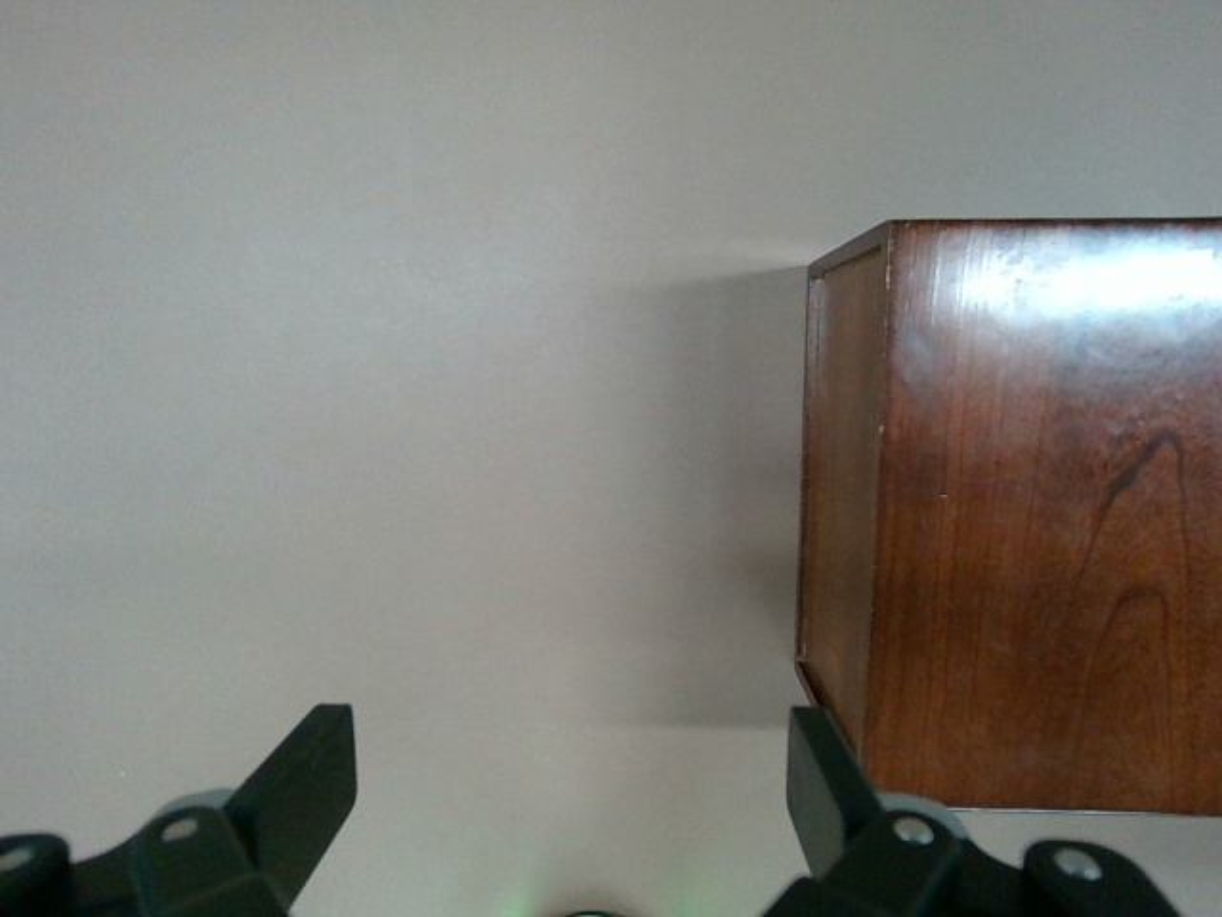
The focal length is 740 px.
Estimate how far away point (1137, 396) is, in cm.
40.4
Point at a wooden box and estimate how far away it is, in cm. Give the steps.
Pixel: (1012, 516)
Endpoints: (1008, 220), (1008, 805)
Apparent size = 805 - 220 = 585 px
Physical size ≈ 33.9 cm
Depth = focal length × physical size / apparent size = 740 × 33.9 / 585 = 42.9 cm
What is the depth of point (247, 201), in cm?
61.8
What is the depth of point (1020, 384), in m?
0.406
